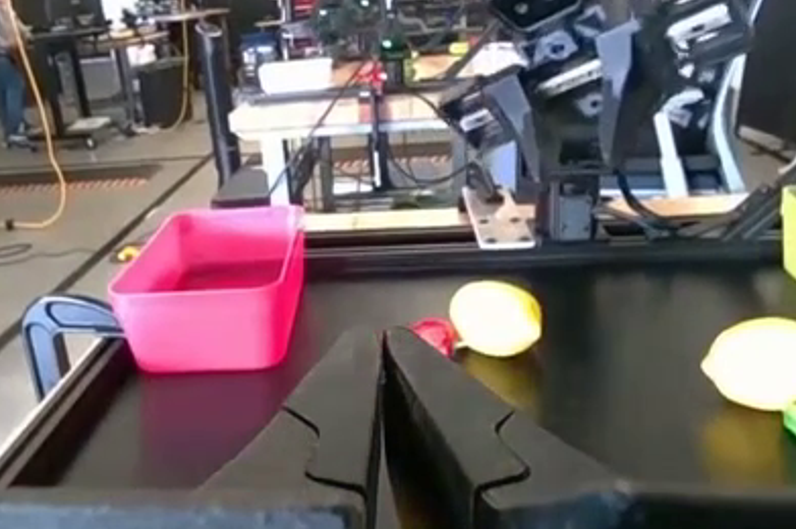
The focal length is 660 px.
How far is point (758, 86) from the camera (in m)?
3.489
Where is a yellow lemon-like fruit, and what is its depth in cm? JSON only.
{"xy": [774, 365], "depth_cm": 37.0}
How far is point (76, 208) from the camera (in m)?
3.919
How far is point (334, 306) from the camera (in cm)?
56.3
